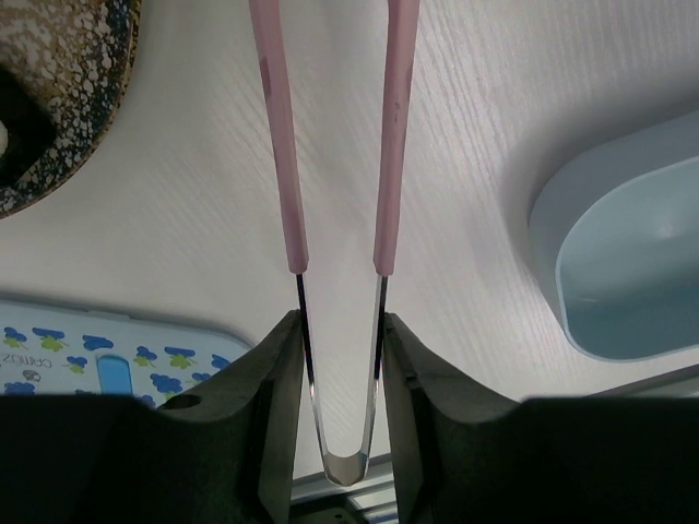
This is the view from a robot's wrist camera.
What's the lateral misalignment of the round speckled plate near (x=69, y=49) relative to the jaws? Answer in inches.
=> Left: 4.1 in.
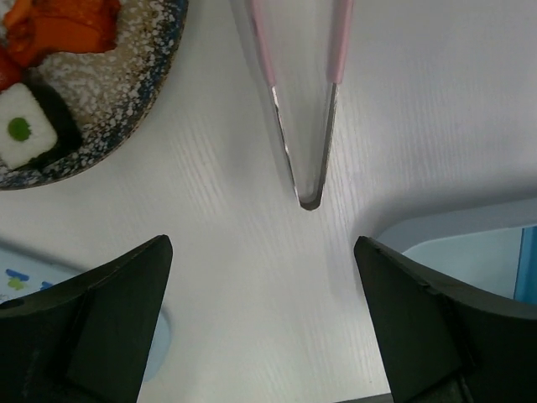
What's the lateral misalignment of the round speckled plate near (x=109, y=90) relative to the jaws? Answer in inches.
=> Left: 3.9 in.
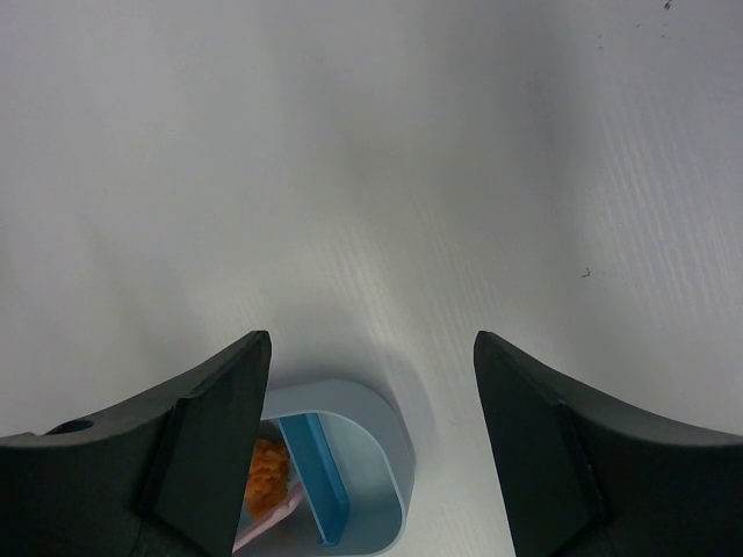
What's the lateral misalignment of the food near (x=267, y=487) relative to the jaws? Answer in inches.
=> Left: 2.7 in.
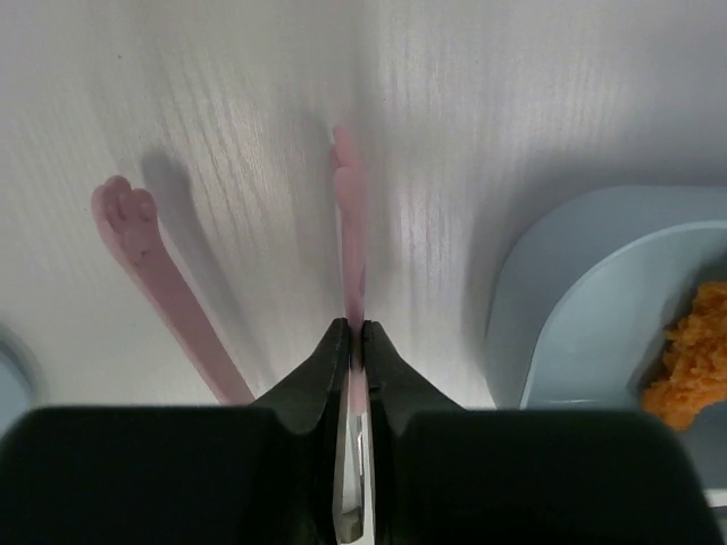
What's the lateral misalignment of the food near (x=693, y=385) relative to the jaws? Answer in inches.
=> Right: 4.7 in.
